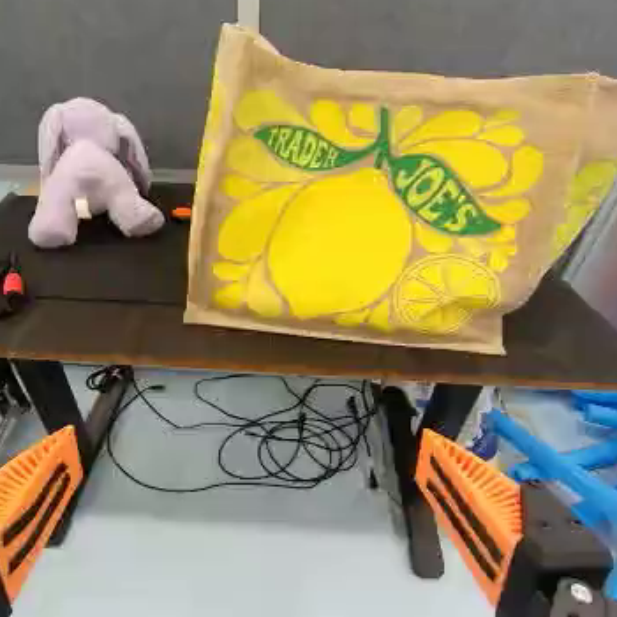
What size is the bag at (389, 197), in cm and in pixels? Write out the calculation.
Physical size ~ 44.6 cm
Opposite edges: (198, 172), (582, 224)
Apparent size = sqrt((582 - 198)**2 + (224 - 172)**2) = 388 px
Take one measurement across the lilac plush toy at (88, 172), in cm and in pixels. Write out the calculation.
Physical size ~ 21.7 cm
Opposite edges: (78, 98), (94, 214)
Apparent size = sqrt((94 - 78)**2 + (214 - 98)**2) = 117 px
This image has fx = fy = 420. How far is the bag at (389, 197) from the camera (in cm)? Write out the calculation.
Distance from the camera = focal length * physical size / apparent size = 420 * 44.6 / 388 = 48.3 cm
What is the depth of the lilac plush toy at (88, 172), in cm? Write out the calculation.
Distance from the camera = focal length * physical size / apparent size = 420 * 21.7 / 117 = 77.9 cm
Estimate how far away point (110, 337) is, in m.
0.581
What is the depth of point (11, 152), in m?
1.073
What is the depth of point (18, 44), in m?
0.930
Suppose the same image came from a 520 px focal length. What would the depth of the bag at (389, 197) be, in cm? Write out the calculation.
Distance from the camera = focal length * physical size / apparent size = 520 * 44.6 / 388 = 59.8 cm
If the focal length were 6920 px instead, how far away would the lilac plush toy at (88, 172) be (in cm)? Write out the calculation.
Distance from the camera = focal length * physical size / apparent size = 6920 * 21.7 / 117 = 1283.5 cm
